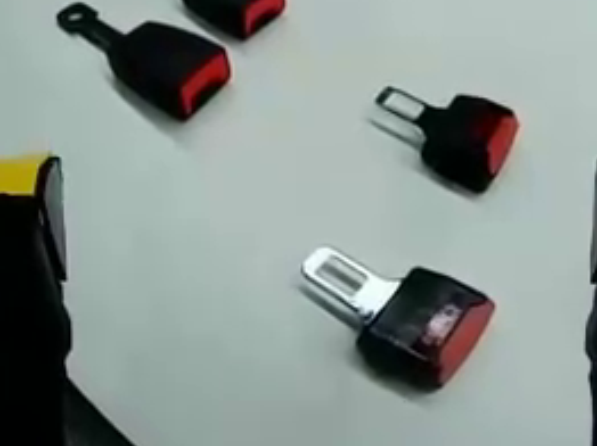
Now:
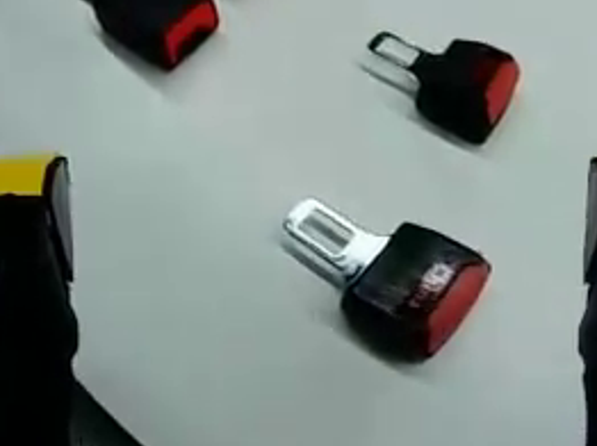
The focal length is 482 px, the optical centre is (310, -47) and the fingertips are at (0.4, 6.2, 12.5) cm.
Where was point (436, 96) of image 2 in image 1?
[440, 148]
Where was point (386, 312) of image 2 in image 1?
[402, 349]
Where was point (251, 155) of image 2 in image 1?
[266, 205]
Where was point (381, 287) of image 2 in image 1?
[396, 326]
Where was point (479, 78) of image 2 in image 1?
[481, 132]
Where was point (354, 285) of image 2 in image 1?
[370, 325]
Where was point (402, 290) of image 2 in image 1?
[415, 328]
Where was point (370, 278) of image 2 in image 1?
[384, 318]
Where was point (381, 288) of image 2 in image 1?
[396, 327]
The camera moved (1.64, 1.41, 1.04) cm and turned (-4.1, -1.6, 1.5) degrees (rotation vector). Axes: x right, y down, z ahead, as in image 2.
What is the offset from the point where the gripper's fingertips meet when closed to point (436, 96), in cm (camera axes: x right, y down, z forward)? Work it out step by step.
Match in image 1: (440, 148)
Lens distortion: too large to triangulate
Depth ≈ 23.8 cm
Right of the camera ≈ 6.6 cm
Down from the camera ≈ 7.5 cm
Offset = (right, down, depth) − fingertips = (6.6, 7.5, 23.8) − (0.4, 6.2, 12.5) = (6.2, 1.3, 11.3) cm
If I closed now, would that point be between the fingertips? no
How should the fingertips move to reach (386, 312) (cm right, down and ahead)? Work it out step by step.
Match in image 1: (402, 349)
Lens distortion: too large to triangulate
Depth ≈ 14.2 cm
Right of the camera ≈ 2.8 cm
Down from the camera ≈ 13.5 cm
Offset = (right, down, depth) − fingertips = (2.8, 13.5, 14.2) − (0.4, 6.2, 12.5) = (2.4, 7.3, 1.7) cm
If I closed now, would that point be between the fingertips? no
